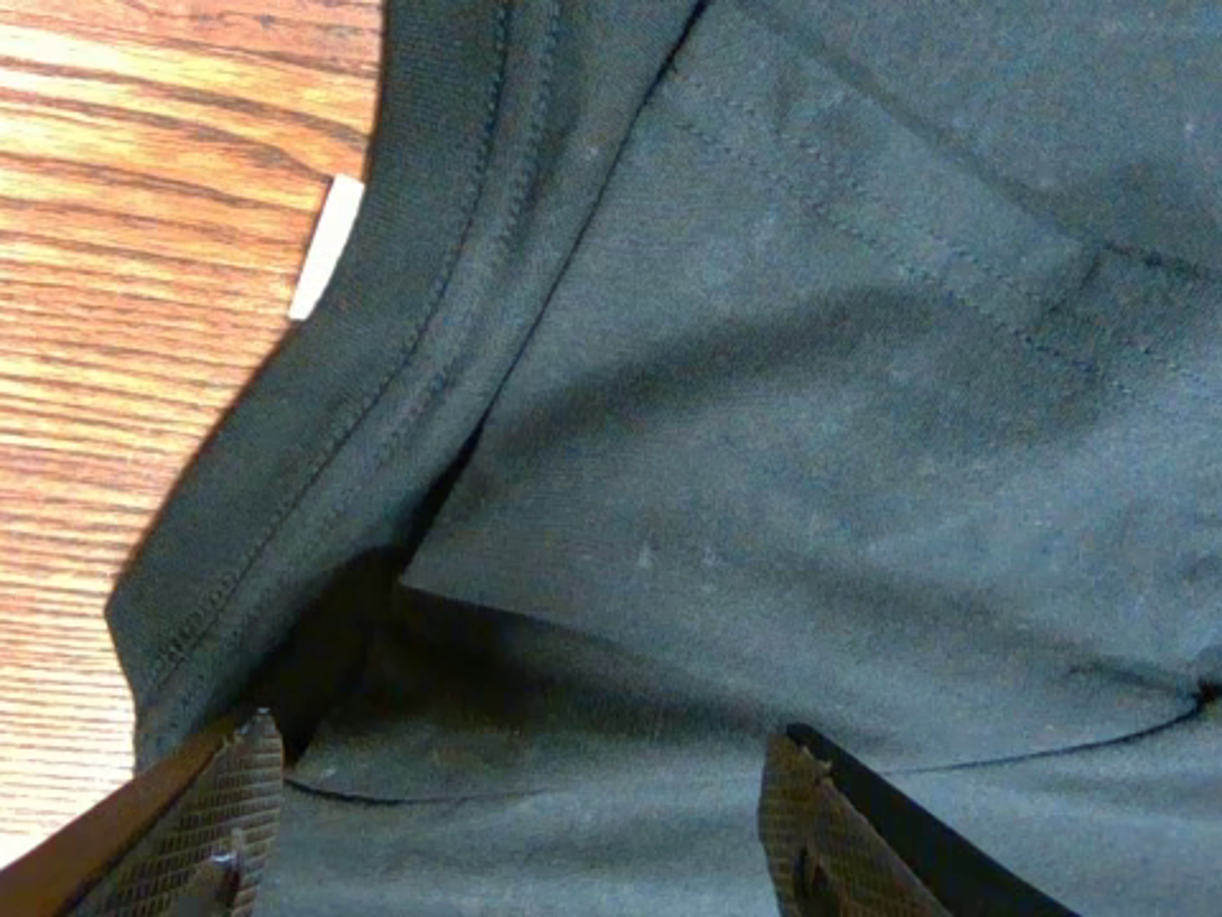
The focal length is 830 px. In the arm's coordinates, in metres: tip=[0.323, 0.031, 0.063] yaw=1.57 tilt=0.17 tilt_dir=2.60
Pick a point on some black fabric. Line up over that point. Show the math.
Black fabric: at (805, 383)
Where the gripper would land: (491, 520)
Offset right in the image: about 0.061 m
Offset up in the image: about 0.026 m
Image right, in the arm's axes = (cos(yaw), sin(yaw)) = (cos(1.57), sin(1.57)) = (0.001, 1.000)
Image up, in the arm's axes = (-sin(yaw), cos(yaw)) = (-1.000, 0.001)
Move = offset right * image right + offset up * image up = 0.061 * (0.001, 1.000) + 0.026 * (-1.000, 0.001) = (-0.026, 0.061) m
New position = tip + move = (0.323, 0.031) + (-0.026, 0.061) = (0.297, 0.092) m
Distance to move = sqrt((-0.026)^2 + 0.061^2) = 0.066 m
Lined up before the move (within 0.02 m)? 0.066 >= 0.02, so no
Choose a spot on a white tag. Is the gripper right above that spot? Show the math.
White tag: at (339, 207)
Where the gripper would land: (491, 520)
Offset right in the image: about -0.026 m
Offset up in the image: about 0.059 m
Image right, in the arm's axes = (cos(yaw), sin(yaw)) = (cos(1.57), sin(1.57)) = (0.001, 1.000)
Image up, in the arm's axes = (-sin(yaw), cos(yaw)) = (-1.000, 0.001)
Move = offset right * image right + offset up * image up = -0.026 * (0.001, 1.000) + 0.059 * (-1.000, 0.001) = (-0.059, -0.026) m
New position = tip + move = (0.323, 0.031) + (-0.059, -0.026) = (0.264, 0.005) m
Distance to move = sqrt((-0.059)^2 + (-0.026)^2) = 0.064 m
Lined up (within 0.02 m)? 0.064 >= 0.02, so no
